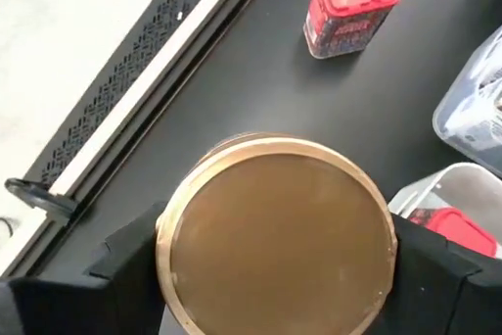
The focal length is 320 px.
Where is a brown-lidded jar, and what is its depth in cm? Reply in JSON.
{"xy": [276, 233], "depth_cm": 7.8}
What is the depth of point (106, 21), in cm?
132.8
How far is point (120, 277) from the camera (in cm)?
6.2
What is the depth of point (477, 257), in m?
0.065
